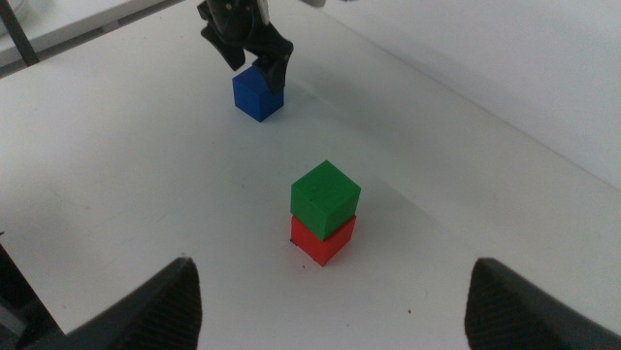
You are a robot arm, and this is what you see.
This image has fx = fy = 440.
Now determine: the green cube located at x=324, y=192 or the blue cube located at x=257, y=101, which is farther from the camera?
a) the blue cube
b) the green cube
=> a)
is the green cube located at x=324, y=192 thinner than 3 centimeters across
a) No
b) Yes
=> a)
